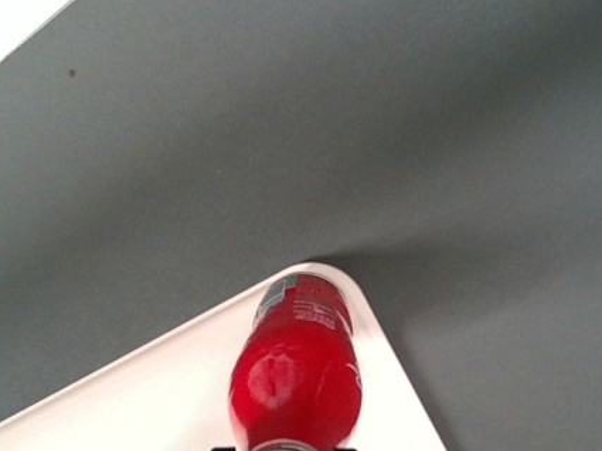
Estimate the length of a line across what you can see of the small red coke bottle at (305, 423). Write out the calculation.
True size ≈ 4.1 cm
Endpoints: (233, 423), (356, 423)
Size in the image = 356 − 233 = 123 px
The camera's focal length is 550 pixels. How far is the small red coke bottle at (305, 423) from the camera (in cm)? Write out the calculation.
Depth = focal length × true size ÷ size in the image = 550 × 4.1 ÷ 123 = 18.3 cm
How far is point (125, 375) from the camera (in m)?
0.364
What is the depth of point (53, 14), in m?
0.329
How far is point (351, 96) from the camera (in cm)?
31.7
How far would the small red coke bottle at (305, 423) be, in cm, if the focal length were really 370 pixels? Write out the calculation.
Depth = focal length × true size ÷ size in the image = 370 × 4.1 ÷ 123 = 12.3 cm
